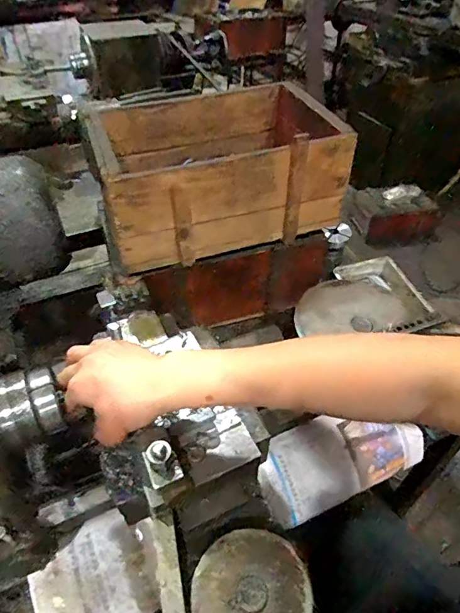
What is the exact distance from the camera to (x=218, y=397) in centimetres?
36.0

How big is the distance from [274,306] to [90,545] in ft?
1.51

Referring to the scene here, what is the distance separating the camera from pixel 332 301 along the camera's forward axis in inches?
25.63

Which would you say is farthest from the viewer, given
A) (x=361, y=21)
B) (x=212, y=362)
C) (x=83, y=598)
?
(x=361, y=21)

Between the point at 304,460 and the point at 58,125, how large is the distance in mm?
1013

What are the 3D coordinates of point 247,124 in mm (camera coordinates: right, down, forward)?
(32, -327, 780)

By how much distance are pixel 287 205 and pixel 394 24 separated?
2031 millimetres

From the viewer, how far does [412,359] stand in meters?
0.32

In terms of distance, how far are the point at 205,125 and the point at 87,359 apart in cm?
53.0

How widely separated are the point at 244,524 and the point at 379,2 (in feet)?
8.36

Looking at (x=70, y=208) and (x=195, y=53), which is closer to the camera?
(x=70, y=208)

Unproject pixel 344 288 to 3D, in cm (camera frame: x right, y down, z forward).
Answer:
(17.6, -2.8, 67.0)

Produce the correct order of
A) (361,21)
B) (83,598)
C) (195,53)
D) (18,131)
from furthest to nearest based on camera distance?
(361,21)
(195,53)
(18,131)
(83,598)

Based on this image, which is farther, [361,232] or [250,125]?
[361,232]

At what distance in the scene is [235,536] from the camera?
39.3cm

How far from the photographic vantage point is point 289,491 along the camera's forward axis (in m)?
0.58

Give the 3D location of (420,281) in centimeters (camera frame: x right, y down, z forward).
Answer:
(84.0, -11.0, 191.4)

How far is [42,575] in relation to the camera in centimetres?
49.5

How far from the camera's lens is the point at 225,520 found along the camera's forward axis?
0.43 meters

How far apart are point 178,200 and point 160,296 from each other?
0.667 ft

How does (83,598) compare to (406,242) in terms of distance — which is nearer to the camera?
(83,598)

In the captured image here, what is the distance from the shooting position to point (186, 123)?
0.75 metres

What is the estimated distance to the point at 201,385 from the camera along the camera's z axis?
36.1 cm
